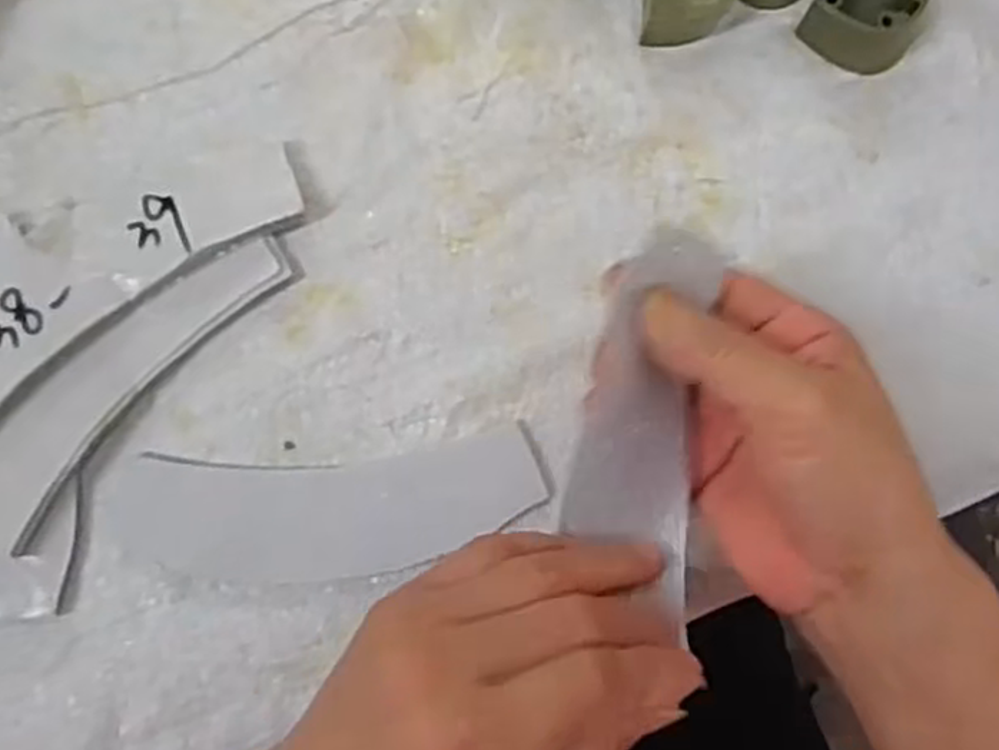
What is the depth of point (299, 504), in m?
0.379
